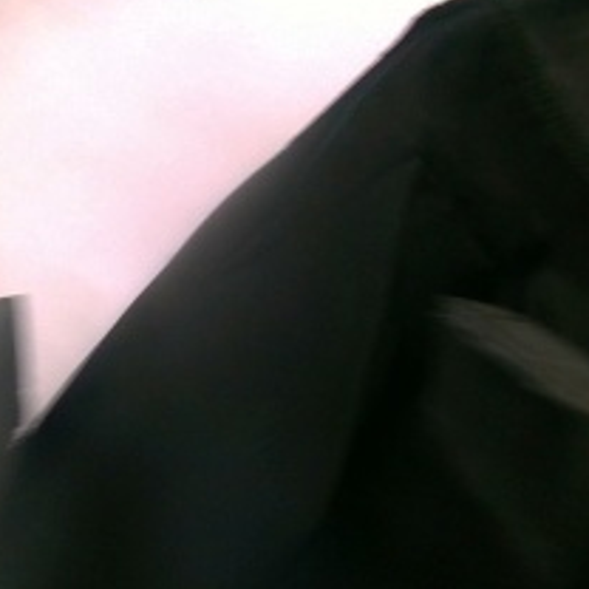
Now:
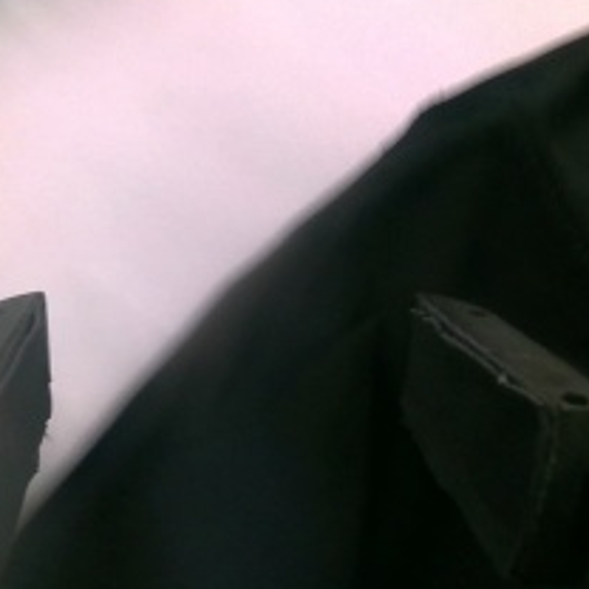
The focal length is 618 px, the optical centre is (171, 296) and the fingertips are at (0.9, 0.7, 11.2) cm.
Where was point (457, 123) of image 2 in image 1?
[448, 25]
